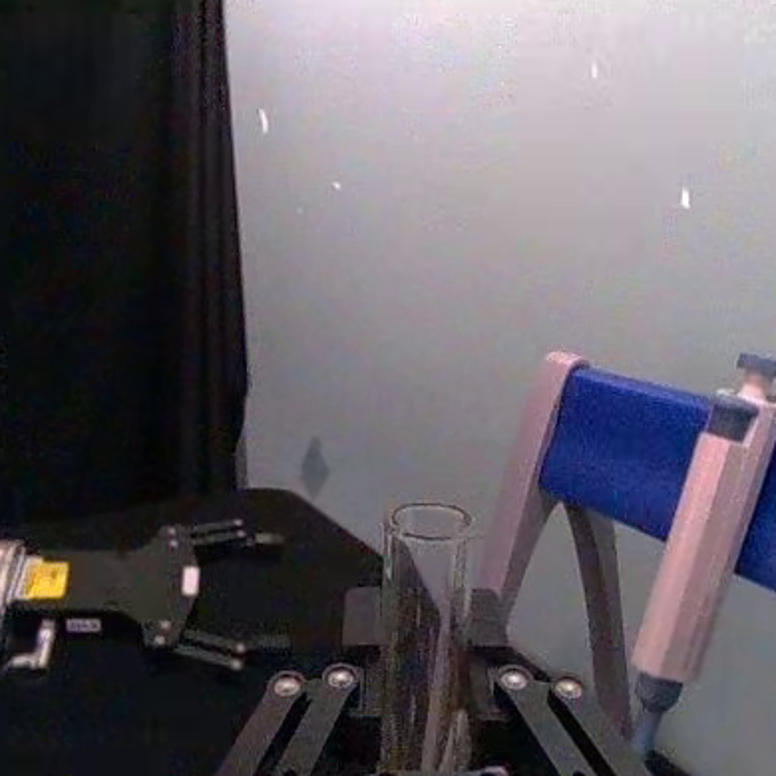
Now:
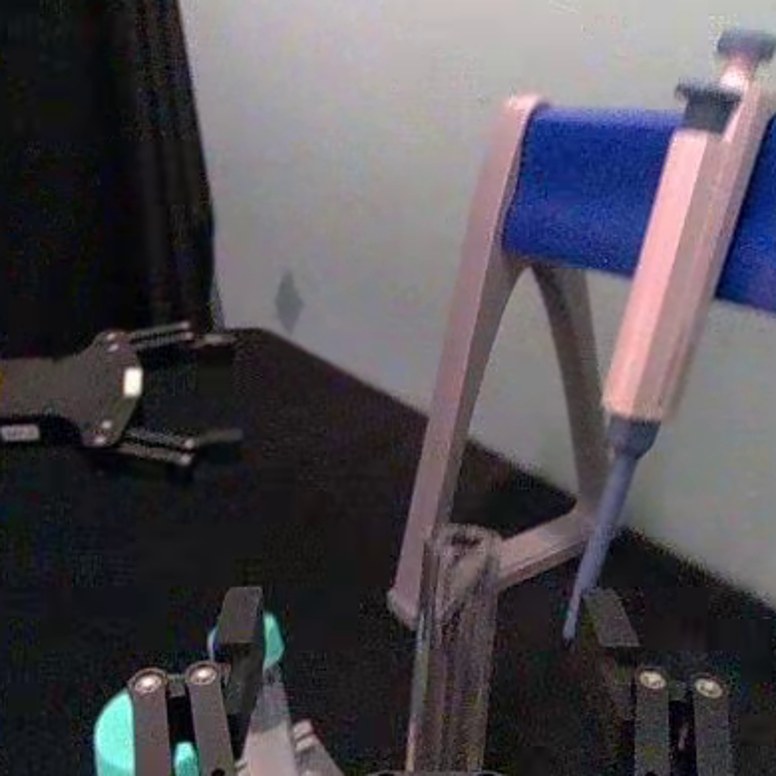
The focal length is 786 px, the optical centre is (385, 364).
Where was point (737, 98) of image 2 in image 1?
[754, 413]
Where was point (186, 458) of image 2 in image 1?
[237, 663]
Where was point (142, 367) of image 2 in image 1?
[198, 564]
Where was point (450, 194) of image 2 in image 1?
[482, 400]
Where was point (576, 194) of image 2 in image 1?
[608, 452]
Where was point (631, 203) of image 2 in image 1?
[658, 471]
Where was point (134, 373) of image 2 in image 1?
[192, 571]
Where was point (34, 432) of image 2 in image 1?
[97, 626]
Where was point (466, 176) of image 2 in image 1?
[498, 387]
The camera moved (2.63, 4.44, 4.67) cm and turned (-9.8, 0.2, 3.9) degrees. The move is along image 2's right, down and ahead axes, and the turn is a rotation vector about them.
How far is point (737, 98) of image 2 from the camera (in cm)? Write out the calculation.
In image 1: (754, 413)
Lens distortion: small
Without the rotation = (754, 413) rotated by (9.8, -0.2, -3.9) degrees = (751, 253)
Shift in y = 253 - 98 = 155 px
Pixels from centre = 253 - 364 = -111 px
Depth = (focal length * move down - pixels from centre * move ahead) / shift = (786 * 4.44 - (-111) * 4.67) / 155 = (3489.84 - (-518.37)) / 155 = 4008.21 / 155 = 25.9 cm
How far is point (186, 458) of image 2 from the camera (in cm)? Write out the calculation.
In image 1: (237, 663)
Lens distortion: small
Without the rotation = (237, 663) rotated by (9.8, -0.2, -3.9) degrees = (257, 526)
Shift in x = 257 - 186 = 71 px
Pixels from centre = 257 - 385 = -128 px
Depth = (focal length * move right - pixels from centre * move ahead) / shift = (786 * 2.63 - (-128) * 4.67) / 71 = (2067.18 - (-597.76)) / 71 = 2664.94 / 71 = 37.5 cm
